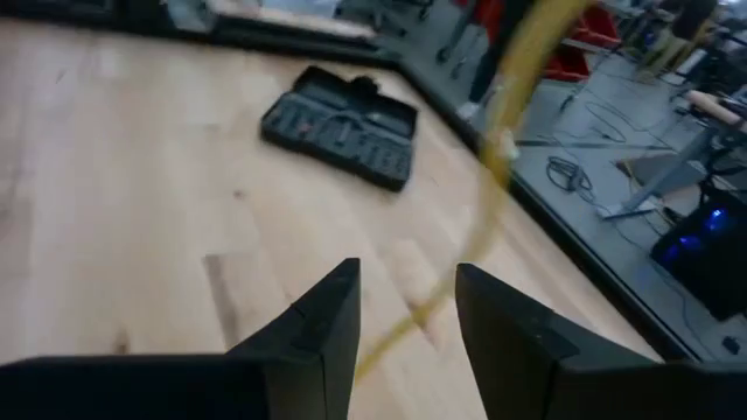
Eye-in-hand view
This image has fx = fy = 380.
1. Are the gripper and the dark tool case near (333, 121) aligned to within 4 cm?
No.
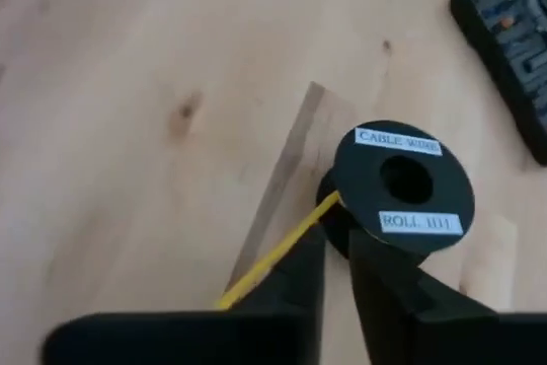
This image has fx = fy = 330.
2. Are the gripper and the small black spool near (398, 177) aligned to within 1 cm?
No.
